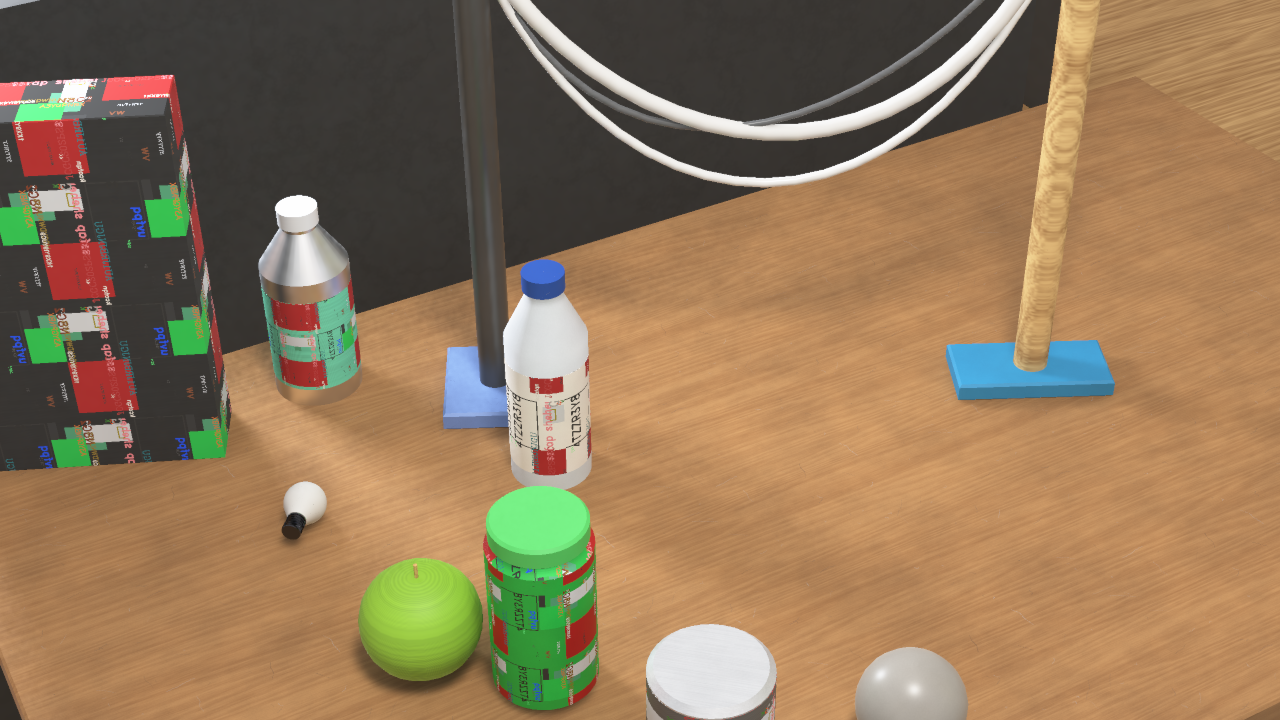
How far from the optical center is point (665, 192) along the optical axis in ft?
6.127

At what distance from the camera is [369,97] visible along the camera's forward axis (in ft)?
5.388

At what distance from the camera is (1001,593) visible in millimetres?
1270

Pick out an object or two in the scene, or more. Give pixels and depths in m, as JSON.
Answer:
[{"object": "bottle", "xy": [547, 382], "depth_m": 1.301}, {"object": "bulb", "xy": [302, 508], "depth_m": 1.311}]

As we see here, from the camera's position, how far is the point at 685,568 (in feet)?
4.240

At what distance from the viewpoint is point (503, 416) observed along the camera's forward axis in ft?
4.630

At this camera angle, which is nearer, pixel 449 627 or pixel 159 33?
pixel 449 627

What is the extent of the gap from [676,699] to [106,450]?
542 millimetres

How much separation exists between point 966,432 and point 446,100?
57.4 cm

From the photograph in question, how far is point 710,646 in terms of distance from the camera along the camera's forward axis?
1.078m

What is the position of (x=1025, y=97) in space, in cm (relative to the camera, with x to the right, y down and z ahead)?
(69.1, -47.1, 338.8)

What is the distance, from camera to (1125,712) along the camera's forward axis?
1.182m

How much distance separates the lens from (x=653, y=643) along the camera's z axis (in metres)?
1.235

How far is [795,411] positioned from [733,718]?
1.405 feet

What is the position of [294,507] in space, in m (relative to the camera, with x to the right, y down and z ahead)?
(-0.240, 0.102, 1.311)

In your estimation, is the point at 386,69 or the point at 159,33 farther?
the point at 386,69

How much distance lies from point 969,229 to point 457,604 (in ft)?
2.184

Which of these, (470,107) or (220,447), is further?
(220,447)
